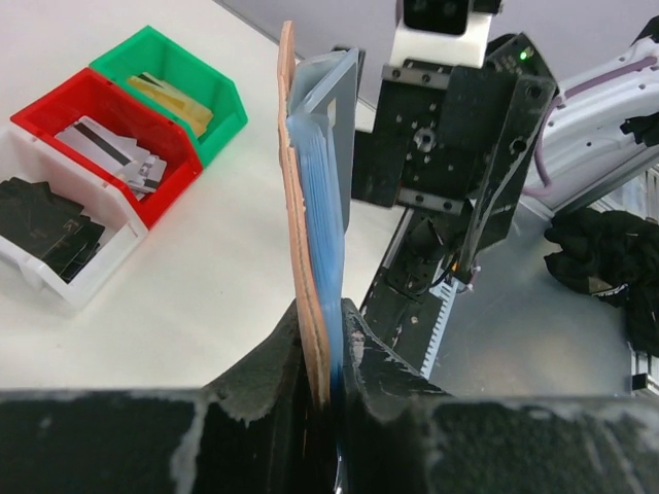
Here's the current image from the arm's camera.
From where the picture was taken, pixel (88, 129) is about 22 inches away.
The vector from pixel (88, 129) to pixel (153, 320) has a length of 11 inches.
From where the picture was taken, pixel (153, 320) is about 20 inches away.
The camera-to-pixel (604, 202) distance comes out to 40 inches.
